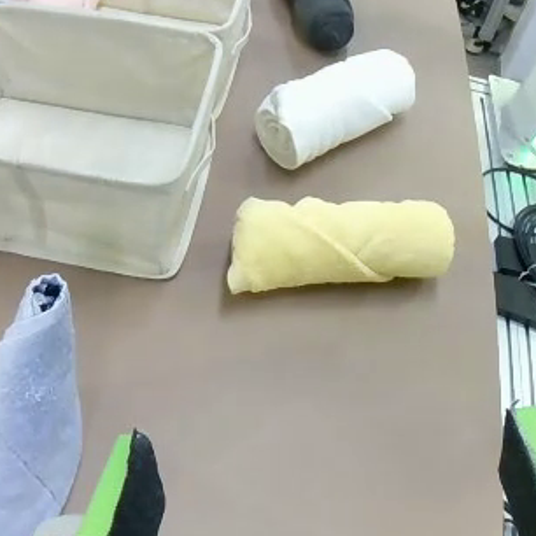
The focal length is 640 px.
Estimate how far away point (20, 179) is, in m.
0.505
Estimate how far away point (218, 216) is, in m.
0.664
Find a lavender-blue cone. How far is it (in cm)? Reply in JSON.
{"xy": [21, 431], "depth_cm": 40.8}
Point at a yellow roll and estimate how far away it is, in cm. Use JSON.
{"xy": [338, 246], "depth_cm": 57.8}
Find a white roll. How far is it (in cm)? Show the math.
Location: (335, 109)
Edge pixels: (319, 70), (353, 139)
Size in the image = √((353 − 319)² + (139 − 70)²) = 77 px
Physical size ≈ 8.9 cm
Distance = focal length × physical size / size in the image = 640 × 8.9 / 77 = 74.0 cm
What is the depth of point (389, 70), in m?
0.737
